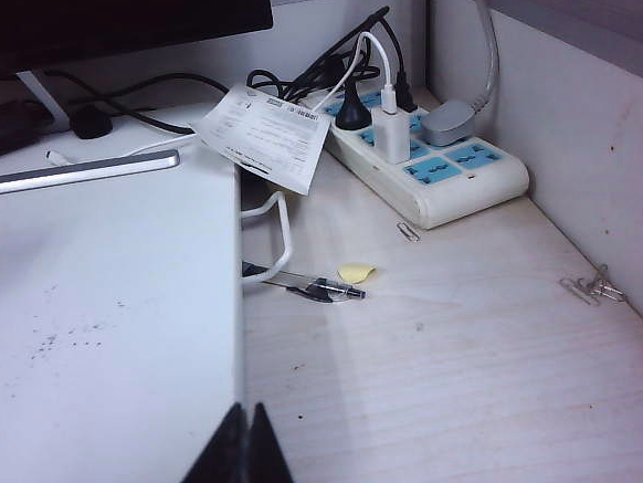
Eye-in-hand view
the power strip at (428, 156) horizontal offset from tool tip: right: 11 cm
